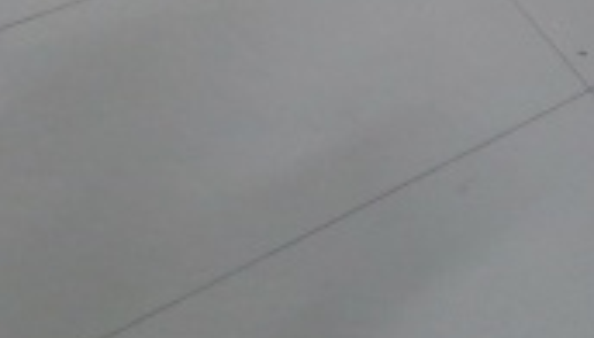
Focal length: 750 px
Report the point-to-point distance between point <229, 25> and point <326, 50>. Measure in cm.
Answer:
2.9
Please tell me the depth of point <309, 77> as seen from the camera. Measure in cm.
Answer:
20.9
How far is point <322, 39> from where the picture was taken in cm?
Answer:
21.5
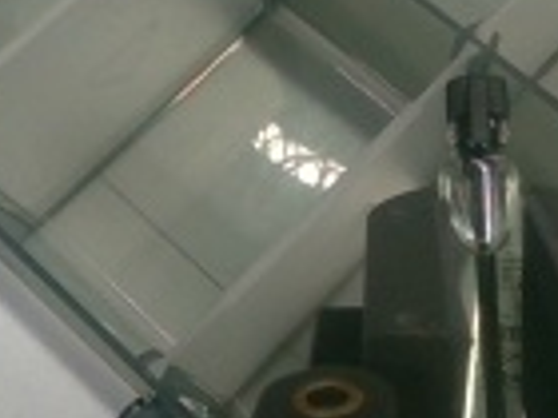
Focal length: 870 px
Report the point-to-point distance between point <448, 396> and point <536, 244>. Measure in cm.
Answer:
2.3
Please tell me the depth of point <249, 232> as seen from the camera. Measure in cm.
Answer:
15.9
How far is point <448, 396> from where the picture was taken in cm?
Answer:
7.5
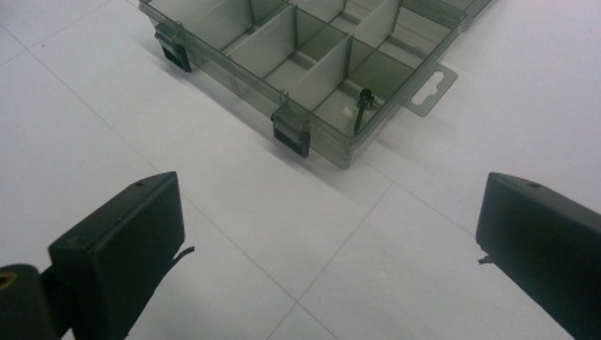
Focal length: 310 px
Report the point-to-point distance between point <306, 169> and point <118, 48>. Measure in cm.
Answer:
19.4
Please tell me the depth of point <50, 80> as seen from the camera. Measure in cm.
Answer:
24.2
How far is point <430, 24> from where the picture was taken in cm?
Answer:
25.6
